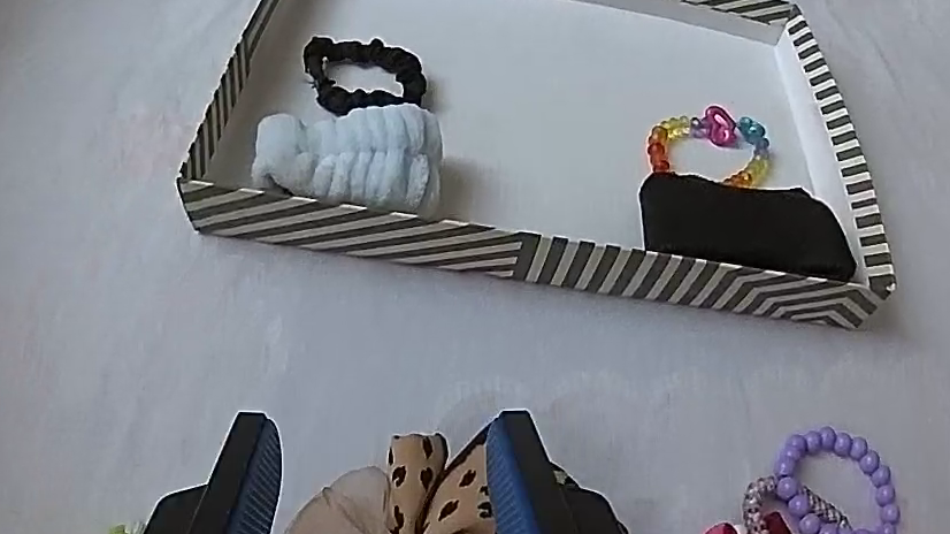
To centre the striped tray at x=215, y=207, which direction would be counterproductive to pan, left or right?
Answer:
Right.
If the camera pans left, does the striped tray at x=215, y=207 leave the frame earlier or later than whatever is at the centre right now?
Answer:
Later.
